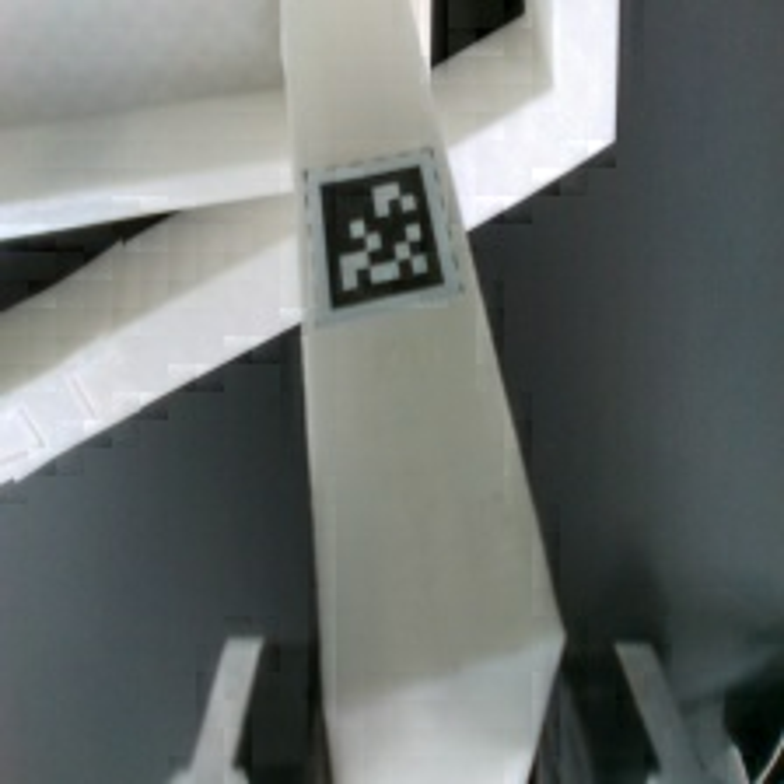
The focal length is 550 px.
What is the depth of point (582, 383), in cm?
27.6
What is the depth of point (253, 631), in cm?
31.3
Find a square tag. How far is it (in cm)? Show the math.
Position in the image: (379, 229)
Edges: (313, 248), (447, 222)
Span in the image = √((447 - 313)² + (248 - 222)²) = 136 px
Physical span ≈ 2.4 cm
Depth = focal length · physical span / span in the image = 550 · 2.4 / 136 = 9.7 cm
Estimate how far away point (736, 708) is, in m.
0.469
